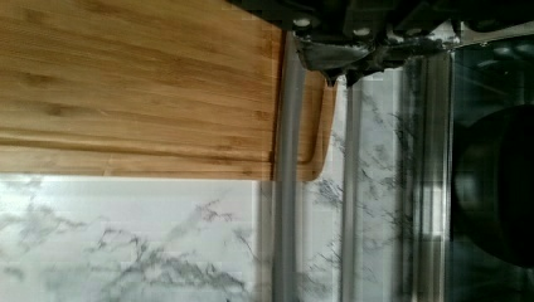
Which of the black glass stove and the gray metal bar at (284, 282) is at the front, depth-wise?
the gray metal bar
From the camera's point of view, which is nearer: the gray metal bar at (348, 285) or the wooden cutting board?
the wooden cutting board
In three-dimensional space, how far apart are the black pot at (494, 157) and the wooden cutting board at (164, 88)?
about 29.8 centimetres
